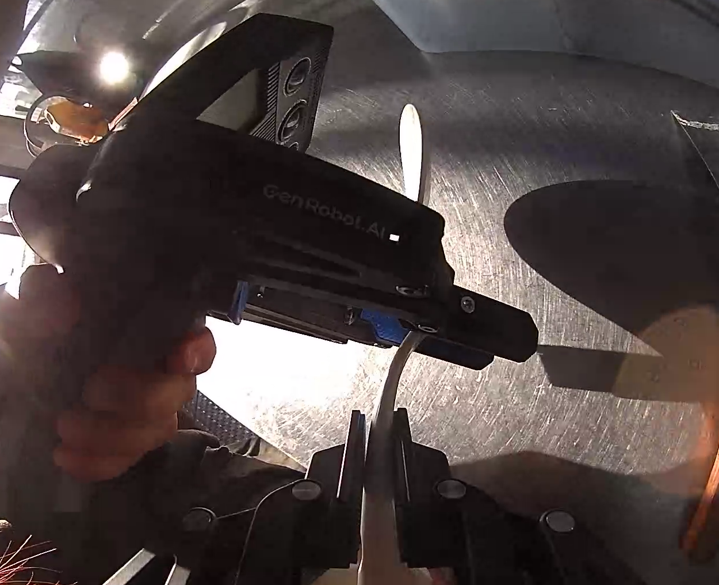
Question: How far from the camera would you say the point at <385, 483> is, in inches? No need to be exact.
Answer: 4 in.

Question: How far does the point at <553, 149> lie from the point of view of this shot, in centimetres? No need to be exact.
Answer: 15 cm.

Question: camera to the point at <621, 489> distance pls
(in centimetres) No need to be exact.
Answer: 10 cm.

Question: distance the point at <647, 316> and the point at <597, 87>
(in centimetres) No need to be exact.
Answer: 13 cm.

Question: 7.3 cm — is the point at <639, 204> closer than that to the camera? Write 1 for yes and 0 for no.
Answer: 0

